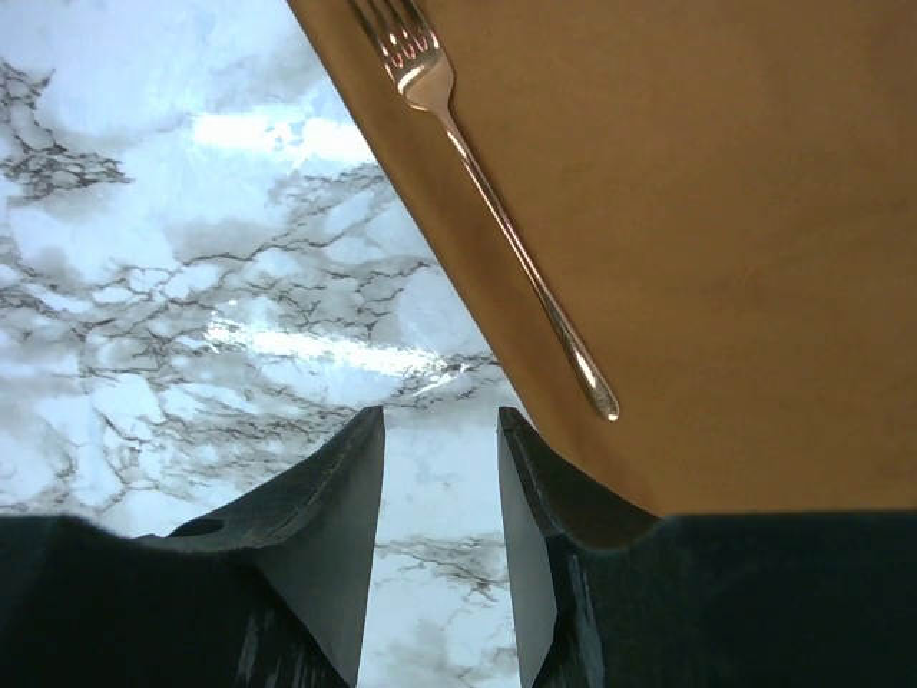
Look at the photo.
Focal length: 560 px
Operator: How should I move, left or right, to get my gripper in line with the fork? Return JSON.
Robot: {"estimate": "left"}
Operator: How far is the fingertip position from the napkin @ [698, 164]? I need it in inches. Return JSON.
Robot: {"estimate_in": 6.0}
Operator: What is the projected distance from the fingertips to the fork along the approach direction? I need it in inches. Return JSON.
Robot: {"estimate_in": 6.0}
